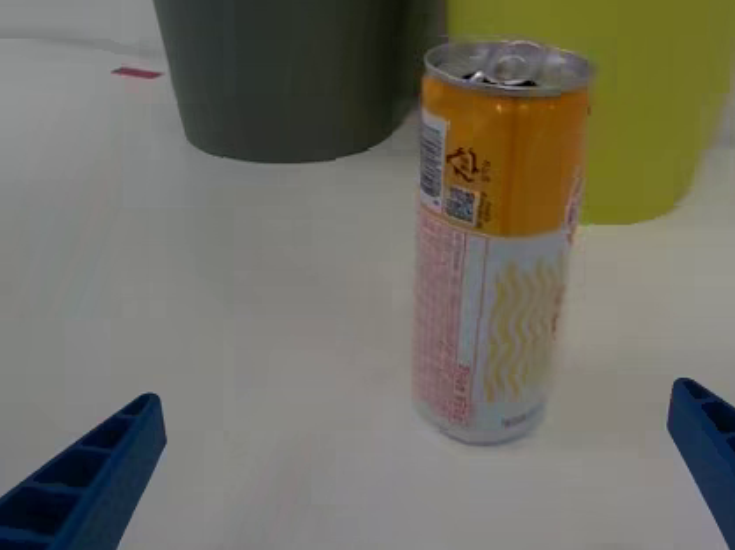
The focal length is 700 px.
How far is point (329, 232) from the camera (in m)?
0.379
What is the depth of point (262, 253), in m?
0.357
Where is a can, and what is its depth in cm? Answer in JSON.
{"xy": [500, 148], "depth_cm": 19.1}
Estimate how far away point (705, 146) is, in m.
0.411
